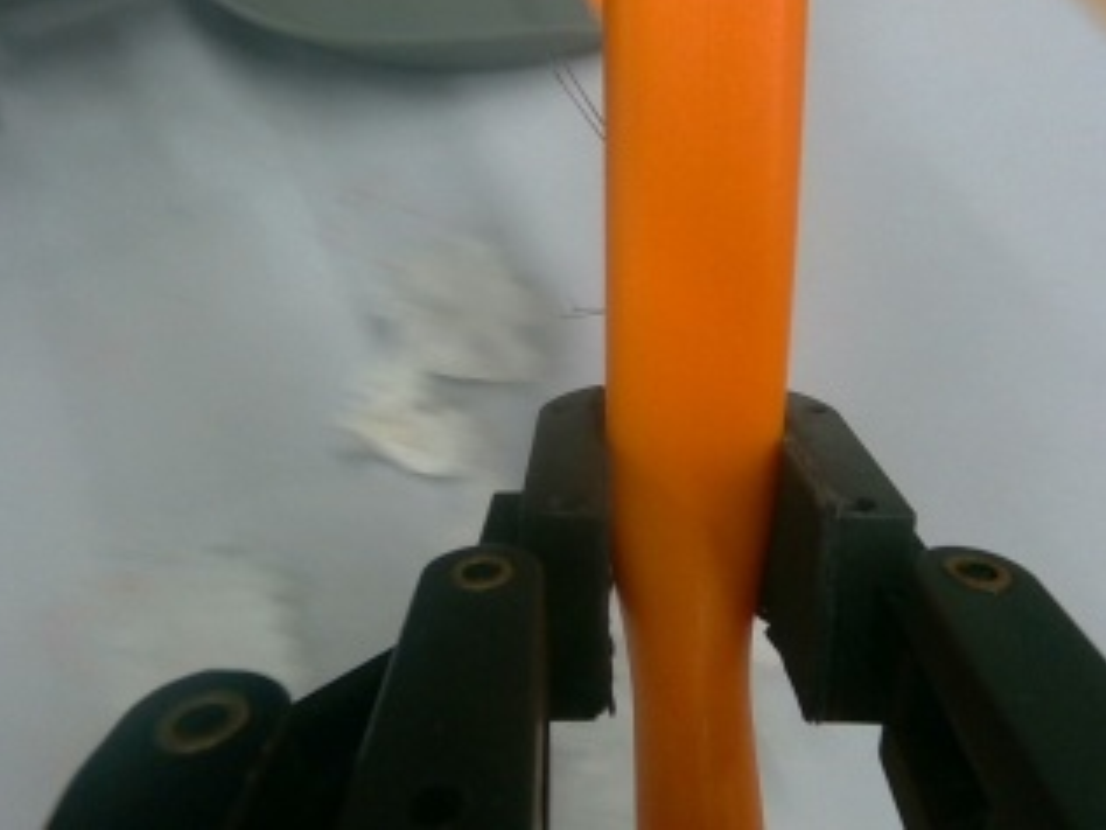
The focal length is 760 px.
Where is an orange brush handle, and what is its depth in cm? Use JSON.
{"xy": [705, 47], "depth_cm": 7.7}
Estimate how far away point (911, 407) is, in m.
0.238
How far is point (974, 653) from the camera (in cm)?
6.0
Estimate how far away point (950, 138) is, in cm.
27.3
